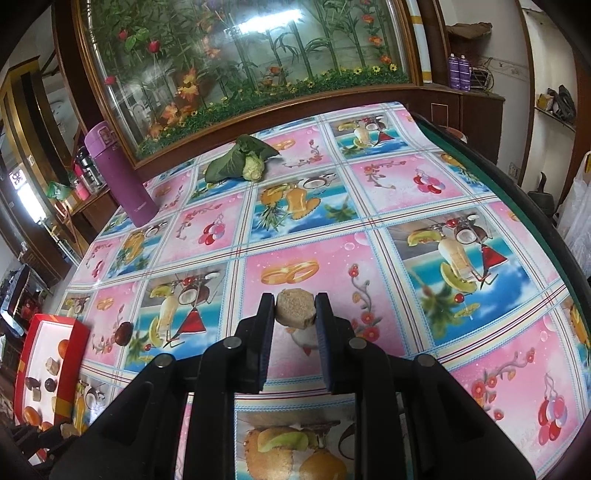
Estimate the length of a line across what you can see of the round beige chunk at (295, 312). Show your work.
Real size ≈ 2.2 cm
Endpoints: (295, 288), (295, 328)
Size in the image = 328 - 288 = 40 px
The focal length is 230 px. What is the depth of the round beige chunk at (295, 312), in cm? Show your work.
Depth = focal length * real size / size in the image = 230 * 2.2 / 40 = 12.7 cm
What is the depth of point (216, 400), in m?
0.052
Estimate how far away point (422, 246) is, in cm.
18.9
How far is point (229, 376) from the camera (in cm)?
6.5
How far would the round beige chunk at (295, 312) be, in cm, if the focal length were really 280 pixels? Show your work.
Depth = focal length * real size / size in the image = 280 * 2.2 / 40 = 15.4 cm
